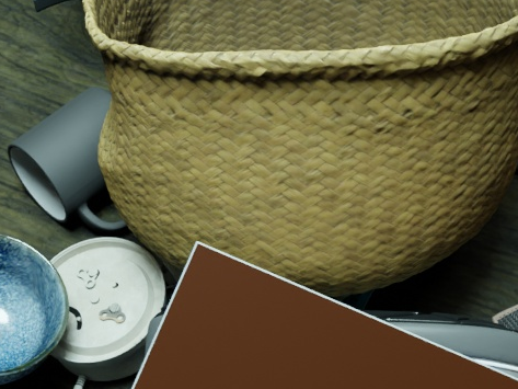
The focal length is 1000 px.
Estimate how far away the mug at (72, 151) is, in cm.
82.9
